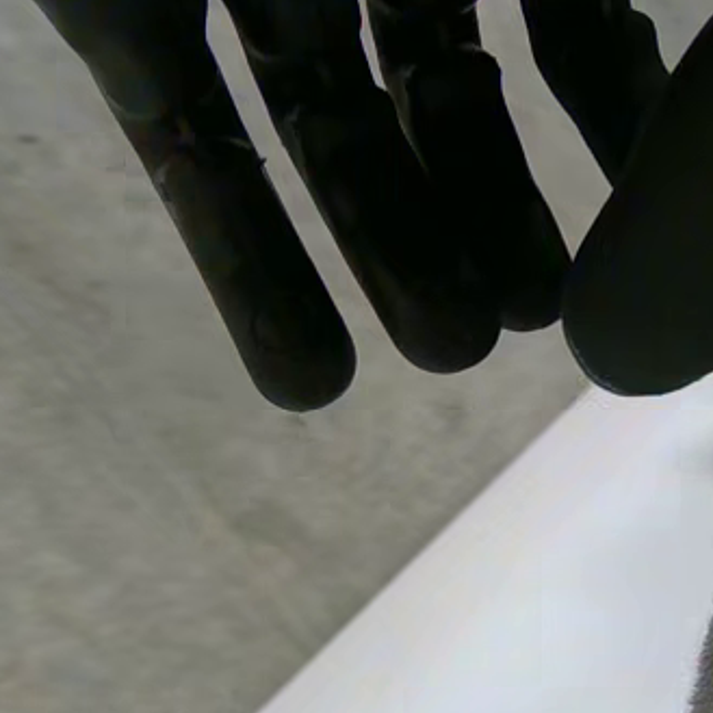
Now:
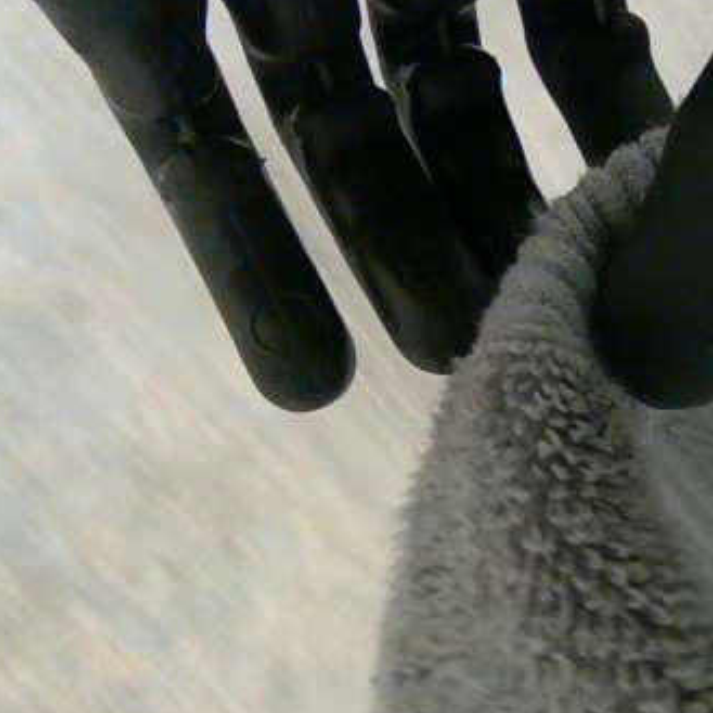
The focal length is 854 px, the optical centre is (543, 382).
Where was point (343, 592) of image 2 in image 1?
[64, 672]
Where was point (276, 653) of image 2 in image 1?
out of view
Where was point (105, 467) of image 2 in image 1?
out of view
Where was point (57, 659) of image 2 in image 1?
out of view
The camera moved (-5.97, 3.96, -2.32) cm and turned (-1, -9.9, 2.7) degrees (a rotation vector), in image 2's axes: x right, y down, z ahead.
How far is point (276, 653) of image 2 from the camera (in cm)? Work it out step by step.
Same point in image 1: out of view, so can't triangulate
Depth by eye ≈ 62.5 cm
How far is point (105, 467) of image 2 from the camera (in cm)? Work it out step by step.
Same point in image 1: out of view, so can't triangulate
Depth by eye ≈ 59.8 cm
